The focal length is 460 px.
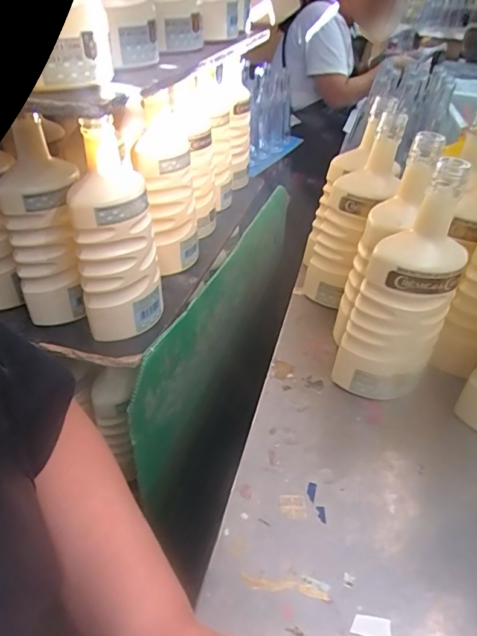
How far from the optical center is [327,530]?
0.39m

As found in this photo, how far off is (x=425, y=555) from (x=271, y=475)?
0.14m

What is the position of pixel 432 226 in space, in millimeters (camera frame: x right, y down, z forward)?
(181, -86, 428)

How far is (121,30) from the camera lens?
16.53 inches

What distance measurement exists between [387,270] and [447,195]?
0.08 meters

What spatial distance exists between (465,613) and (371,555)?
74mm

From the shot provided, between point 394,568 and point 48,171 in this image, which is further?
point 48,171

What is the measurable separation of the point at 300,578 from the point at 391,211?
352mm

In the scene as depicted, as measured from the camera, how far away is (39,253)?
492 mm

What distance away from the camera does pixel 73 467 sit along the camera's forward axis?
0.31 meters

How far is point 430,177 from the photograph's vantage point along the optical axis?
40.2 cm

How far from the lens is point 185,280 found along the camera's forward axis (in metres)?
0.63

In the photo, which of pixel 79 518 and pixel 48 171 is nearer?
pixel 79 518

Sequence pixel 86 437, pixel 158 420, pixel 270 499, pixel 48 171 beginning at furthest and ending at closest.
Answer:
pixel 158 420, pixel 48 171, pixel 270 499, pixel 86 437

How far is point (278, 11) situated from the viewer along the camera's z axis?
4.565 ft

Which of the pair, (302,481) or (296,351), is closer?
(302,481)

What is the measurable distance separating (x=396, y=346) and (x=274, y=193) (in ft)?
1.37

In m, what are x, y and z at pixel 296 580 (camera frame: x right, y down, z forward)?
(0.045, 0.203, 0.354)

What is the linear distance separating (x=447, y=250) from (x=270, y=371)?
0.23 metres

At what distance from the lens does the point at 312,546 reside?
1.229ft

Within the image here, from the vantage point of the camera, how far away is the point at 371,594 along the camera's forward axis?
350 millimetres

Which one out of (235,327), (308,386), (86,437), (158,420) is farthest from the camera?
(235,327)

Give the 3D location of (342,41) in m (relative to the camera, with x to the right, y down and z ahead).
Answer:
(0.236, -0.630, 1.043)
